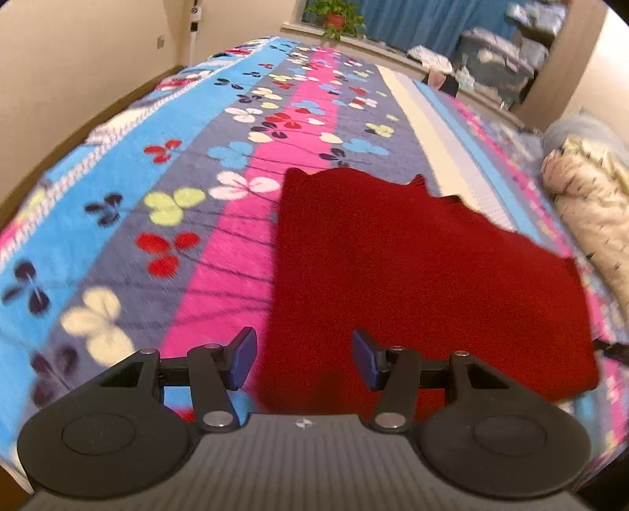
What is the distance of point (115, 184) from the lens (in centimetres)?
28.6

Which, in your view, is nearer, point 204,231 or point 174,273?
point 174,273

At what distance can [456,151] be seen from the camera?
0.677 meters

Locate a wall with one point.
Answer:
(79, 59)

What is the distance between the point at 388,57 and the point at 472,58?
2.456ft

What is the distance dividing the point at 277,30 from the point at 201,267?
78.45 inches

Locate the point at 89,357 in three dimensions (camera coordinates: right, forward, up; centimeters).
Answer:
(-16.5, 16.9, -7.1)

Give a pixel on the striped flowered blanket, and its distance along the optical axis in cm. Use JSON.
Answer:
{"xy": [164, 220], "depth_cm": 27.4}

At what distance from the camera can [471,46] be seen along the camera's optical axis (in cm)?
157.7

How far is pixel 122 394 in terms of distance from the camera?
60 mm

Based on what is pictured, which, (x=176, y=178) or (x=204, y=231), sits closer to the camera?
(x=204, y=231)

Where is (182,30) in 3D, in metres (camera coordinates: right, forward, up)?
(-0.836, 1.374, 1.572)

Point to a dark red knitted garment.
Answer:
[412, 275]

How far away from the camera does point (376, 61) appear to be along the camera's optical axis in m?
1.622

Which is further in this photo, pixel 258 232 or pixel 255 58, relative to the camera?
pixel 255 58

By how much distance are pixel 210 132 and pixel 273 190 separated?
0.167 metres

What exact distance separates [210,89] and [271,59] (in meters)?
0.429

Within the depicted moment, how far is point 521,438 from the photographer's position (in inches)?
1.70

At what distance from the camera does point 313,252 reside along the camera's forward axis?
0.928 ft

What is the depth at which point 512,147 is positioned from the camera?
1.077 meters
